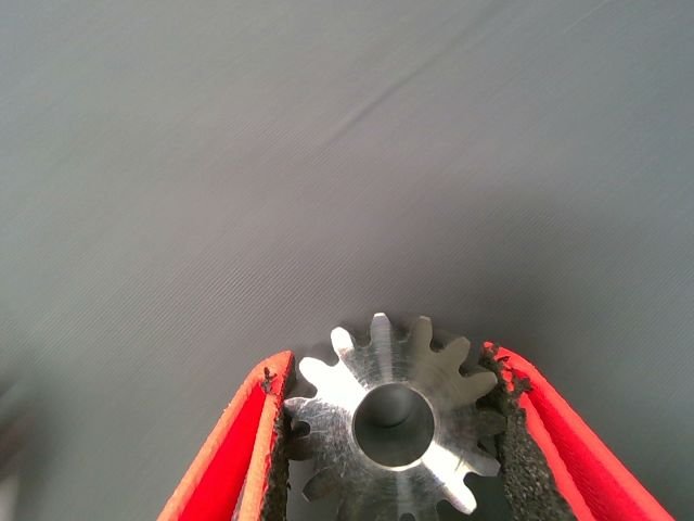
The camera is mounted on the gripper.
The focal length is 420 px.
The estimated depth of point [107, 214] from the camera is 110 mm.
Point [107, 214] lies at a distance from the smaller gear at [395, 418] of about 90 mm.
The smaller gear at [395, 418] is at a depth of 81 mm.
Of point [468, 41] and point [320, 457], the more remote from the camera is point [468, 41].
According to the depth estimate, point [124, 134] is 112 mm from the camera.
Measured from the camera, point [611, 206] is 108 mm away.
